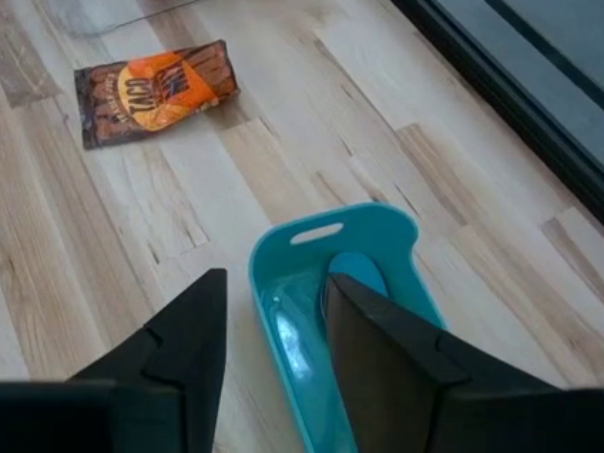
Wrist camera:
Quick check: is the small teal bin near x=379, y=232 left or right of the hand in the frame?
(a) right (b) left
(a)
Does 28 centimeters of forward motion undershoot the small teal bin near x=379, y=232, in terms of where the gripper's fingertips end up?
(a) No (b) Yes
(a)
